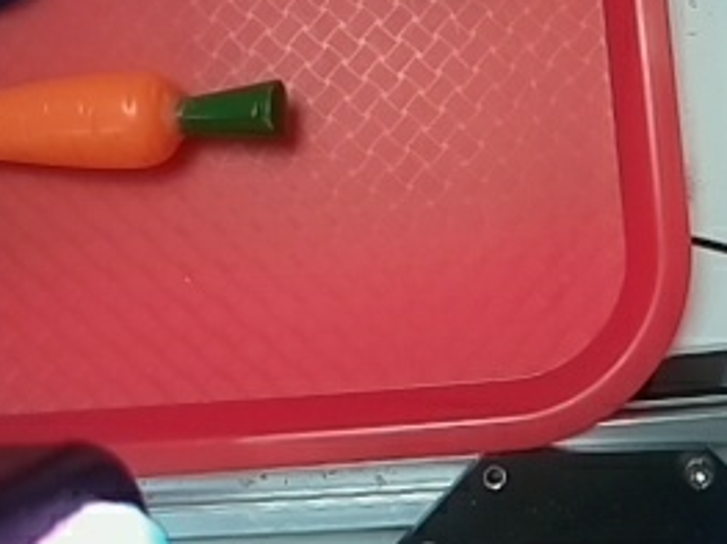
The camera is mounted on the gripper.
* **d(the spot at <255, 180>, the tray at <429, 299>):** 7.1 cm
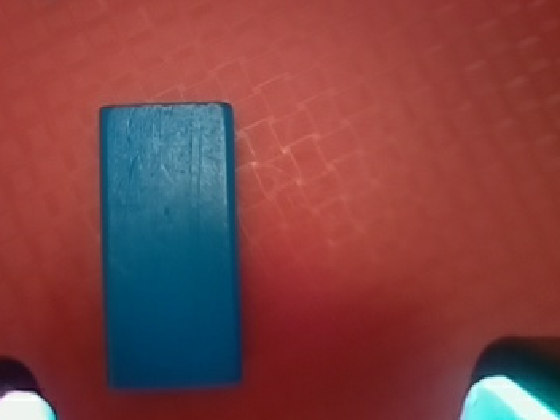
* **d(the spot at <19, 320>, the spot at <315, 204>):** 8.1 cm
